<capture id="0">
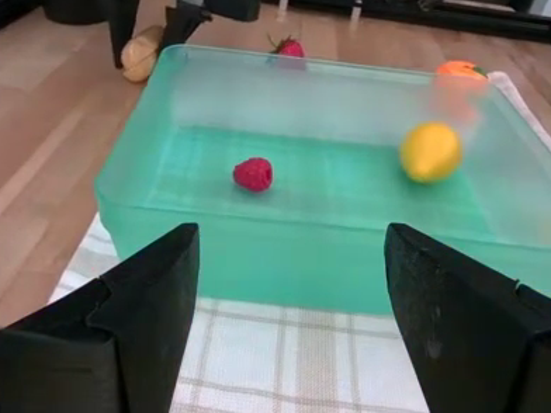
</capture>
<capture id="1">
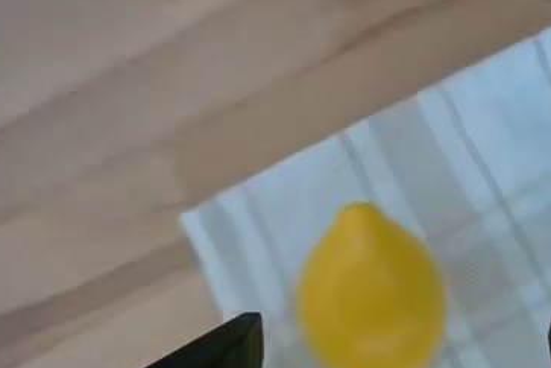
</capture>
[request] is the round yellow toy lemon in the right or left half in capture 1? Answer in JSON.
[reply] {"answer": "right"}
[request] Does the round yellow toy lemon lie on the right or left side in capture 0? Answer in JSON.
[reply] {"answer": "right"}
